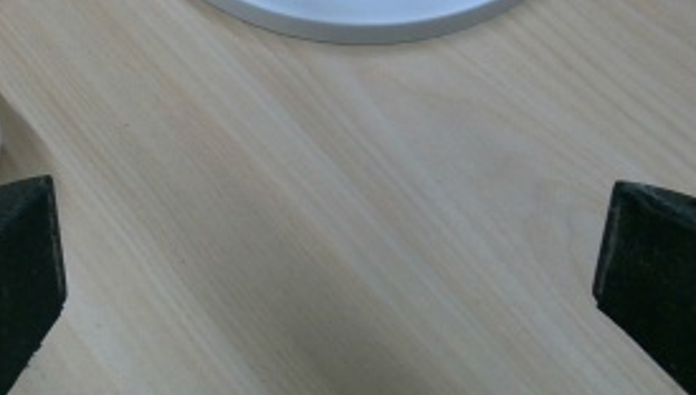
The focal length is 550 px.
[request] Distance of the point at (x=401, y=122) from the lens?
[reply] 19.8 cm
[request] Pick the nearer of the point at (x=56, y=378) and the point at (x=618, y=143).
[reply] The point at (x=56, y=378)
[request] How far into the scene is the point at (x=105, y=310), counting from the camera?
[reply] 17.2 cm
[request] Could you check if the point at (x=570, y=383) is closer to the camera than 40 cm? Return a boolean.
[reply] True
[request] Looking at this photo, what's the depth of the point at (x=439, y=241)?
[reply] 18.8 cm
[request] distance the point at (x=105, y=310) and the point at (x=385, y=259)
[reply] 9.3 cm
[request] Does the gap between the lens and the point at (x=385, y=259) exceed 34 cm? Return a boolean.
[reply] False
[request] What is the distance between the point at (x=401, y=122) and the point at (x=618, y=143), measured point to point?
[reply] 7.5 cm
